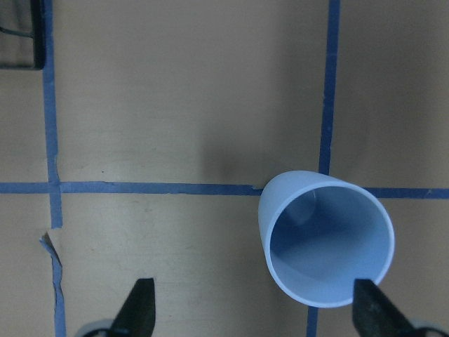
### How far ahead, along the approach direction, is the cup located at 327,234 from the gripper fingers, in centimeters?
about 11.2 cm

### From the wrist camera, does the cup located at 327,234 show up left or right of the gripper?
right

